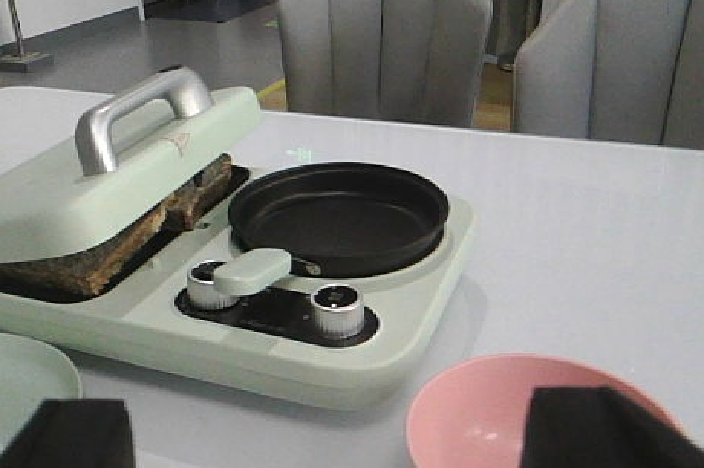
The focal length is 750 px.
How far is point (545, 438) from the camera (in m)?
0.10
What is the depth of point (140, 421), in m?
0.47
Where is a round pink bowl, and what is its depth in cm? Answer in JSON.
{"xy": [466, 416], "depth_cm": 40.7}
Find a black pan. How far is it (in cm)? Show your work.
Pixel: (348, 221)
Opposite edges: (230, 220), (444, 220)
Apparent size = 444 - 230 = 214 px
Actual size ≈ 15.5 cm
Distance = focal length × actual size / apparent size = 750 × 15.5 / 214 = 54.3 cm
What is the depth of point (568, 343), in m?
0.53
